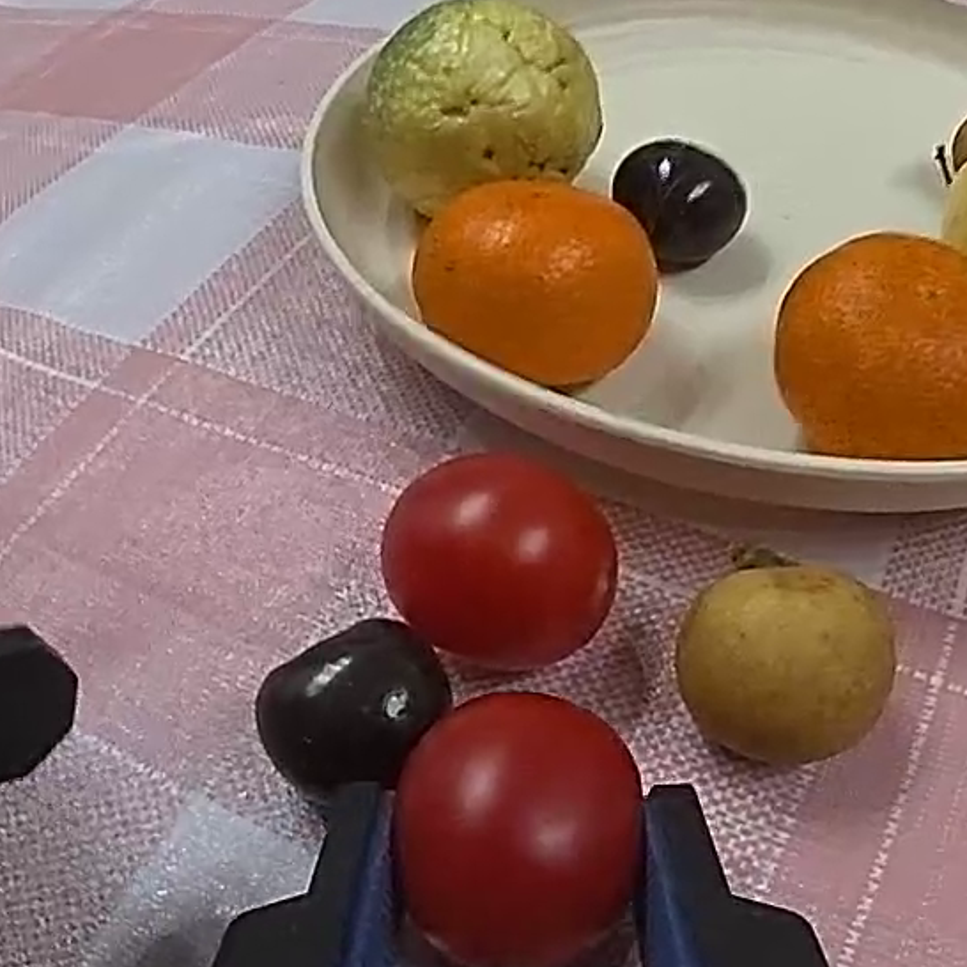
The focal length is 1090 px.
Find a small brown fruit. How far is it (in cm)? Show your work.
Position in the image: (781, 647)
Opposite edges: (675, 663), (895, 663)
Size in the image = 895 - 675 = 220 px
Actual size ≈ 2.7 cm
Depth = focal length * actual size / size in the image = 1090 * 2.7 / 220 = 13.4 cm
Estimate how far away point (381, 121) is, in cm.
18.9
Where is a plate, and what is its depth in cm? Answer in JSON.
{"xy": [820, 80], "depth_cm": 24.6}
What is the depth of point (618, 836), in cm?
10.7
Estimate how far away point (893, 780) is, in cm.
13.7
